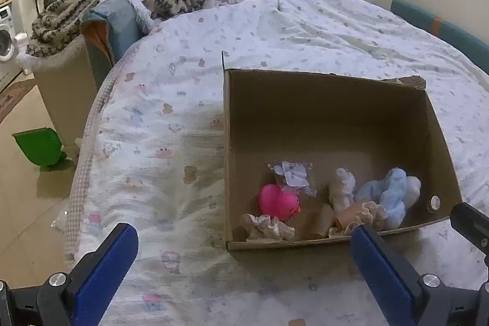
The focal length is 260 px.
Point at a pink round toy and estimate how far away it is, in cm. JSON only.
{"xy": [278, 204], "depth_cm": 27.7}
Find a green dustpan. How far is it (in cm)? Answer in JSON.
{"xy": [39, 144], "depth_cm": 83.2}
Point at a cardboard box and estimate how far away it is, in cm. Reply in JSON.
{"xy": [361, 125], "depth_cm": 37.1}
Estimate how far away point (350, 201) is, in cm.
29.5
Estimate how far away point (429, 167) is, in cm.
28.5
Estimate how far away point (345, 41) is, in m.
0.846
